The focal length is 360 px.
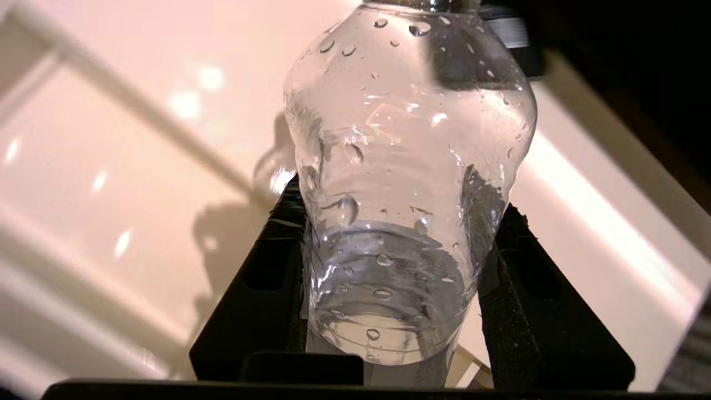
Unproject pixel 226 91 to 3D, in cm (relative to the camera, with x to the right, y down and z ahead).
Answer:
(-9.7, -8.2, 26.4)

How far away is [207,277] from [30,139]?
207 millimetres

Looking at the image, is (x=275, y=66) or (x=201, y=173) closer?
(x=275, y=66)

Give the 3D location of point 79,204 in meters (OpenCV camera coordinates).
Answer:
(-0.268, 0.002, 0.342)

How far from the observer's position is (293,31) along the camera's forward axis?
0.273 metres

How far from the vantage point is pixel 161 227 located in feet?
1.178

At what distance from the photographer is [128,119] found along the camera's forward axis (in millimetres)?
350

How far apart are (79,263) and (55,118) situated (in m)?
0.140

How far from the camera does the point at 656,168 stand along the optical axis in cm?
37.1

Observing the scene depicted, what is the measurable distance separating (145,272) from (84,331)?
7.8cm

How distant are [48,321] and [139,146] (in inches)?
7.36

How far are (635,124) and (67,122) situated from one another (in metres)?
0.564

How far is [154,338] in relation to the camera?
1.183 feet

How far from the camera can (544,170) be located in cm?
33.2

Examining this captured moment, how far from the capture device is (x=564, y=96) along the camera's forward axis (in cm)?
33.7

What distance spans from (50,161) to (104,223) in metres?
0.075

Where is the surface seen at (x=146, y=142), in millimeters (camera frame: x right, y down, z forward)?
(-209, -59, 354)

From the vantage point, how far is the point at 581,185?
1.129ft

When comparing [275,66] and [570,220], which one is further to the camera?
[570,220]

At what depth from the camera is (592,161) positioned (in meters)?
0.348

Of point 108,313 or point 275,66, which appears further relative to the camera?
point 108,313
